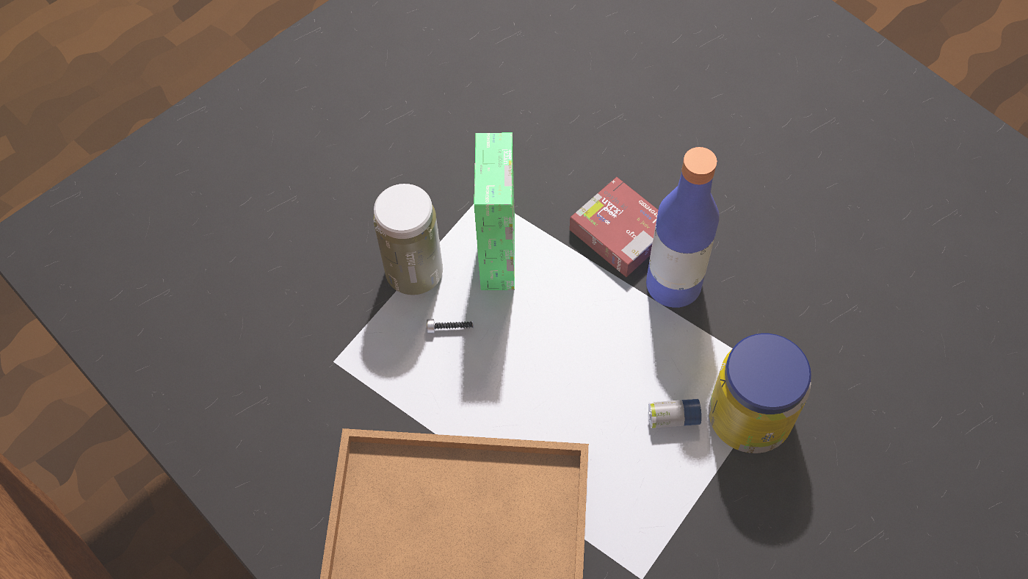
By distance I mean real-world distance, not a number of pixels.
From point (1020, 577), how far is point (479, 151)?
65.8cm

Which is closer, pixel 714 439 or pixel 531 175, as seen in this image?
pixel 714 439

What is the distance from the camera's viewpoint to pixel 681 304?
1.26m

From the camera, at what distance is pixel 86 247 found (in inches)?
51.79

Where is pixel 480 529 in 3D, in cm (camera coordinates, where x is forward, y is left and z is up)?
(115.2, 3.2, -23.3)

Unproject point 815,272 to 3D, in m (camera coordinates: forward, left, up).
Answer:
(1.287, -0.327, 0.019)

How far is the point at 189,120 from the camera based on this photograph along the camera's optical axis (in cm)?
139.6

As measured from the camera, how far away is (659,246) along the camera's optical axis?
3.893 ft

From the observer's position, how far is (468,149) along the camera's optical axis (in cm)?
137.1

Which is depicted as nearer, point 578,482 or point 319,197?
point 578,482

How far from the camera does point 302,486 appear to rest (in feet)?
3.87

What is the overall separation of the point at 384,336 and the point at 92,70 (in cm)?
125.3

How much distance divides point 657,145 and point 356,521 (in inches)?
21.59

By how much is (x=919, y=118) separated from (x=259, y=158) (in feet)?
2.52

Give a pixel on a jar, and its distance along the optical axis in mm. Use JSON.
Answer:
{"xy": [408, 239], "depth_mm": 1179}

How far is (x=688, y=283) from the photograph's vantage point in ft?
4.02

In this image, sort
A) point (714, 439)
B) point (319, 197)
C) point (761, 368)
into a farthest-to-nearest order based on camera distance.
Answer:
point (319, 197) → point (714, 439) → point (761, 368)

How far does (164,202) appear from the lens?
52.84 inches

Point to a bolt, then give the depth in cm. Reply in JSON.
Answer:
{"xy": [443, 325], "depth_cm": 125.0}
